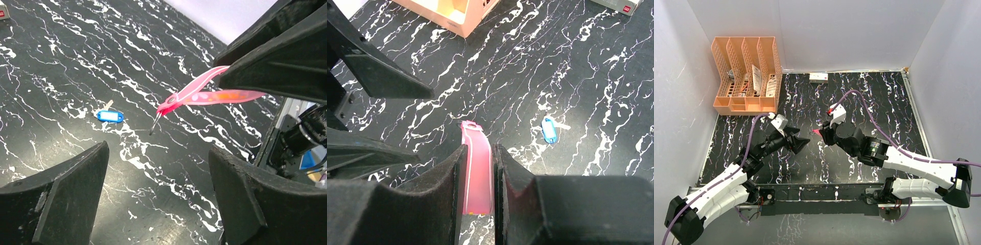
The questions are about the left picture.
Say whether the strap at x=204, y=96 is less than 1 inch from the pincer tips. No.
